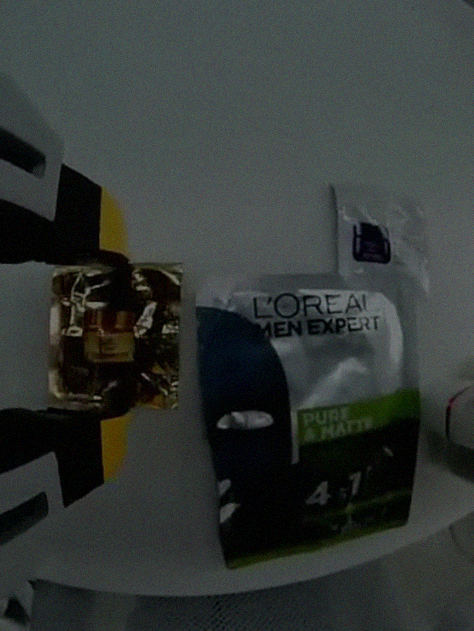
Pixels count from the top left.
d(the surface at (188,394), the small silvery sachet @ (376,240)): 12.4 cm
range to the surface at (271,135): 14.3 cm
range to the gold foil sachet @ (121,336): 12.4 cm
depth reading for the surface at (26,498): 4.8 cm
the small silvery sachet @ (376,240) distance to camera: 14.6 cm
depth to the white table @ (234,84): 14.3 cm
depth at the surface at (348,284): 14.2 cm
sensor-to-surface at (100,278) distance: 12.5 cm
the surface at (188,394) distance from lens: 13.1 cm
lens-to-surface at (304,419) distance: 13.4 cm
